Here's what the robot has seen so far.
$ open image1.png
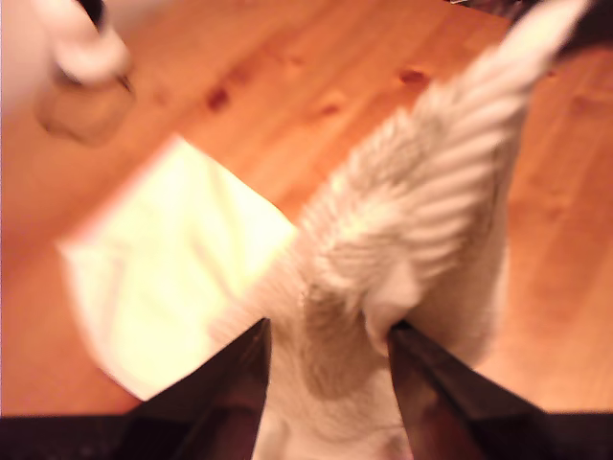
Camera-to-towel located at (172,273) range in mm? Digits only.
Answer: 396
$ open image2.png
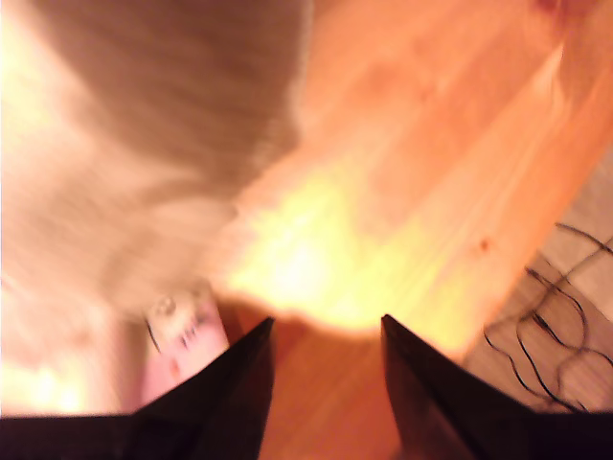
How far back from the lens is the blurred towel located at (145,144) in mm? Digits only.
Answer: 250
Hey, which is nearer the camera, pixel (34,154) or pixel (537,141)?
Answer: pixel (34,154)
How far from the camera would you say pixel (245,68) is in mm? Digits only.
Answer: 279
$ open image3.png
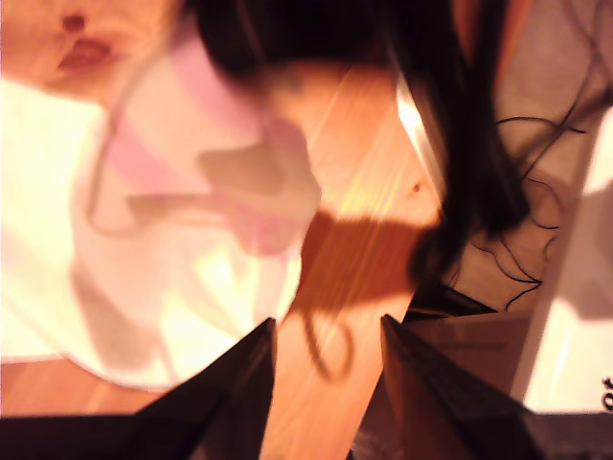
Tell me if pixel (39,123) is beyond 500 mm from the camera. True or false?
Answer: false
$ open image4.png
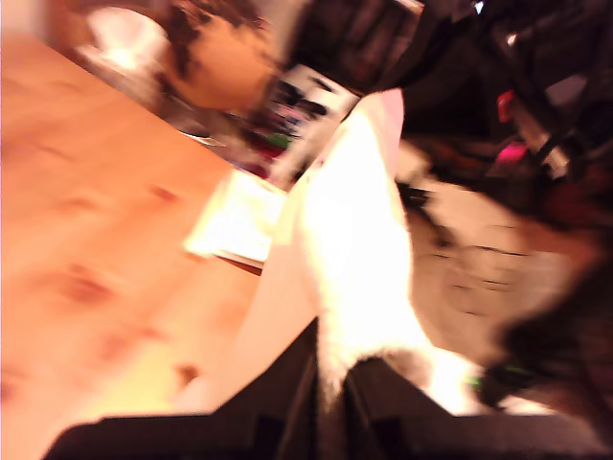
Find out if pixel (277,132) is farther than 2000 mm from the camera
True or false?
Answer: false
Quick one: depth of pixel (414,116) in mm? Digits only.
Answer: 239
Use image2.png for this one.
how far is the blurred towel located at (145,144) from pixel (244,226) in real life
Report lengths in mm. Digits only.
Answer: 73
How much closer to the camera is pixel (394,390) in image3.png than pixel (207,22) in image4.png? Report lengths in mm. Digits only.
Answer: 703
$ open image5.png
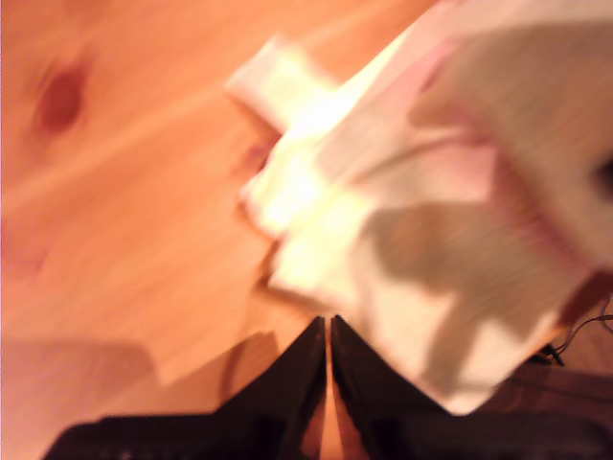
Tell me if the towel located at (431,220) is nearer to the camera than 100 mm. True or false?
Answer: false
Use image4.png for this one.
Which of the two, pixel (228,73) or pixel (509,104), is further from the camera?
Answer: pixel (228,73)
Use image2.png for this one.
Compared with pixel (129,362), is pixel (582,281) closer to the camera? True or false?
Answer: false
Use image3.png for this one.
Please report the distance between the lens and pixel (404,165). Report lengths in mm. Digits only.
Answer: 353
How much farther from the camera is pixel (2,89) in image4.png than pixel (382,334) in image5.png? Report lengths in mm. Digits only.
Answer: 456
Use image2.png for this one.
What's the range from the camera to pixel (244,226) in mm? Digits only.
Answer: 258
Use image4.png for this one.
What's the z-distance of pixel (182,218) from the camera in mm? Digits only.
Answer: 620
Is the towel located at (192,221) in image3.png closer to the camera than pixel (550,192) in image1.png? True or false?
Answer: true
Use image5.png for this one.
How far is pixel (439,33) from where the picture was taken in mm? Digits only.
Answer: 183
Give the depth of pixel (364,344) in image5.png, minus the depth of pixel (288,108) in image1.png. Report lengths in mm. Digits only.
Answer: -391
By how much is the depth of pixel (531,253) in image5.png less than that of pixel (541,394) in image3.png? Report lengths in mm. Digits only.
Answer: 156
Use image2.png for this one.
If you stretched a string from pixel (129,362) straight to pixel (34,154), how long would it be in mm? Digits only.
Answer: 122
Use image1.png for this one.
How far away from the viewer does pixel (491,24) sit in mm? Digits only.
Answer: 547
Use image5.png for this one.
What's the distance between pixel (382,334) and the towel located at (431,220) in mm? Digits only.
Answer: 51
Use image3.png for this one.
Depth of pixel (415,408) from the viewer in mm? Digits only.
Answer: 99
